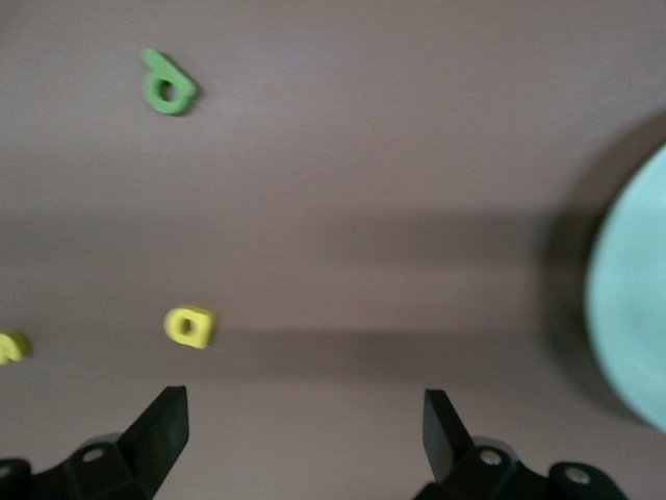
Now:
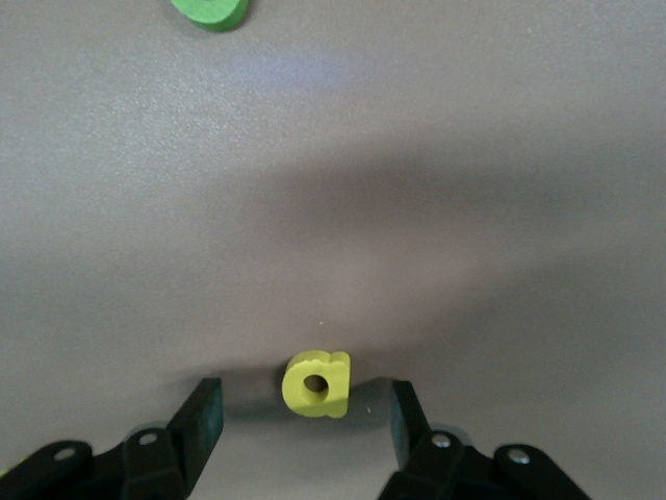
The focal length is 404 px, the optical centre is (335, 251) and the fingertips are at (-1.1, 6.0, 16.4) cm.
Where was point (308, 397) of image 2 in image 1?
[181, 331]
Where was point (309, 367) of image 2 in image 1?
[183, 313]
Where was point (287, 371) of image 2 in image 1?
[170, 312]
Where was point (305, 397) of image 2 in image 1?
[179, 330]
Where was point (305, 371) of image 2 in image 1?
[180, 315]
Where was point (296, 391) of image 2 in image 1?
[173, 325]
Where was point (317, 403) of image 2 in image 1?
[186, 336]
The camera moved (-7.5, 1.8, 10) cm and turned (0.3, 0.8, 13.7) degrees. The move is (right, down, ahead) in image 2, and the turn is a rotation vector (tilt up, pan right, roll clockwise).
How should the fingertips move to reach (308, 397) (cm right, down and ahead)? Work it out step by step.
In image 1: (181, 331)
Lens distortion: small
Without the rotation = (181, 331) rotated by (-0.3, -0.8, -13.7) degrees = (198, 369)
Disparity in x = 198 - 308 = -110 px
Pixels from centre = 198 - 335 = -137 px
Depth = (focal length * move right - pixels from centre * move ahead) / disparity = (404 * (-7.5) - (-137) * 10) / (-110) = (-3030 - (-1370)) / (-110) = -1660 / (-110) = 15.1 cm
Right of the camera = (x - centre x) * depth / focal length = (308 - 335) * 15.1 / 404 = -1.0 cm
Down from the camera = (y - centre y) * depth / focal length = (397 - 251) * 15.1 / 404 = 5.5 cm
From the fingertips = (right, down, depth) - fingertips = (-1.0, 5.5, 15.1) - (-1.1, 6.0, 16.4) = (0.1, -0.5, -1.3) cm
Between the fingers? yes
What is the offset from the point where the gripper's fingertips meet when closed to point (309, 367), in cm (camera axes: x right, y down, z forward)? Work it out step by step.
In image 1: (183, 313)
Lens distortion: small
Without the rotation = (183, 313) rotated by (-0.3, -0.8, -13.7) degrees = (196, 351)
Disparity in x = 196 - 309 = -113 px
Pixels from centre = 196 - 335 = -139 px
Depth = (focal length * move right - pixels from centre * move ahead) / disparity = (404 * (-7.5) - (-139) * 10) / (-113) = (-3030 - (-1390)) / (-113) = -1640 / (-113) = 14.5 cm
Right of the camera = (x - centre x) * depth / focal length = (309 - 335) * 14.5 / 404 = -0.9 cm
Down from the camera = (y - centre y) * depth / focal length = (367 - 251) * 14.5 / 404 = 4.2 cm
From the fingertips = (right, down, depth) - fingertips = (-0.9, 4.2, 14.5) - (-1.1, 6.0, 16.4) = (0.2, -1.8, -1.9) cm
Between the fingers? no
